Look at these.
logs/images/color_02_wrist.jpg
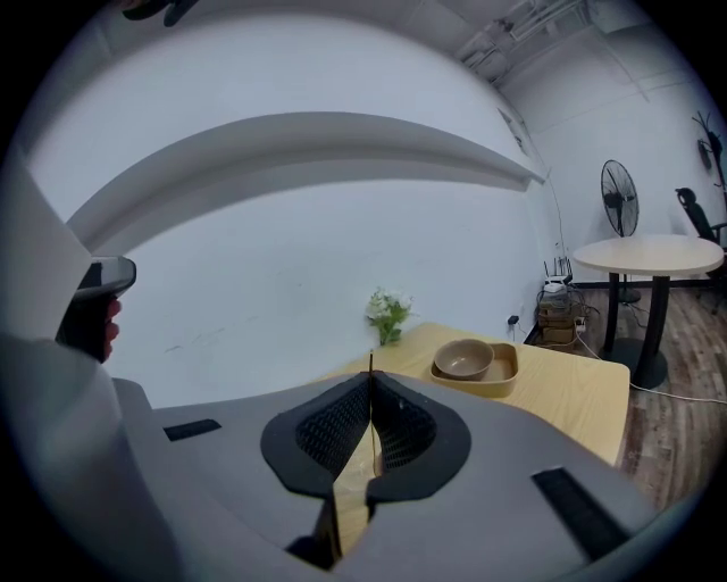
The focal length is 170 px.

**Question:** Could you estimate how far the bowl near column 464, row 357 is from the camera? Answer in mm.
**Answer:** Looks like 322 mm.

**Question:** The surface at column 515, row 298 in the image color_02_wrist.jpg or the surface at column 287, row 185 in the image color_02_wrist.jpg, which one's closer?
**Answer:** It's the surface at column 287, row 185 in the image color_02_wrist.jpg.

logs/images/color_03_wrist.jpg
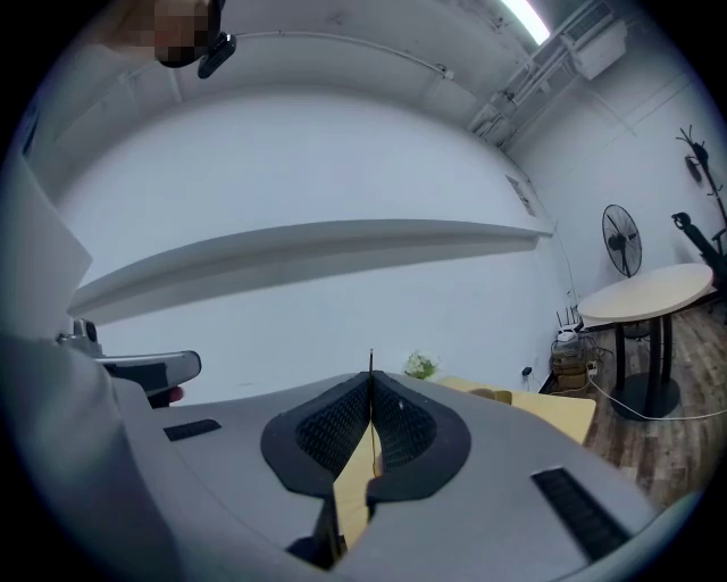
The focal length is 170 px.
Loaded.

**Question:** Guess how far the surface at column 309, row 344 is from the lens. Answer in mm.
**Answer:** About 585 mm.

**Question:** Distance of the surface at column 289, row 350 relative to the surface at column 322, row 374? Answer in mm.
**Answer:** Close to 146 mm.

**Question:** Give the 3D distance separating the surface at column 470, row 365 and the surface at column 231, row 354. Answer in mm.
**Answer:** Just about 1067 mm.

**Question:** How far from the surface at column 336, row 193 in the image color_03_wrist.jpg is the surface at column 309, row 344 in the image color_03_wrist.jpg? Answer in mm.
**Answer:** My estimate is 572 mm.

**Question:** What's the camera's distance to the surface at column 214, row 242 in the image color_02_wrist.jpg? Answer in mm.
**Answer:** Looks like 376 mm.

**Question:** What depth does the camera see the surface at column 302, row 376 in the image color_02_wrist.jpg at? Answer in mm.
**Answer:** Close to 472 mm.

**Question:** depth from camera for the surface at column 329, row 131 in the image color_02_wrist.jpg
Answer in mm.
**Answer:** It's 413 mm away.

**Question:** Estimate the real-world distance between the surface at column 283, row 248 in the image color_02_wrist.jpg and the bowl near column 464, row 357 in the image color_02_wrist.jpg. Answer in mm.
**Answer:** Somewhere around 530 mm.

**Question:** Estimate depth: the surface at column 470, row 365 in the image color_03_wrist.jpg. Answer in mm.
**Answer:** Maybe 762 mm.

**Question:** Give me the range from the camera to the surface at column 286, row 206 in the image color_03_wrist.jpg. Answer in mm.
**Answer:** The depth is 523 mm.

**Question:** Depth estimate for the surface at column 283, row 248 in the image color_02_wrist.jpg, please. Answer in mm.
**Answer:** The surface at column 283, row 248 in the image color_02_wrist.jpg sits about 452 mm away.

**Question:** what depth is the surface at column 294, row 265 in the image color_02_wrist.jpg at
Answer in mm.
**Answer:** That's 464 mm.

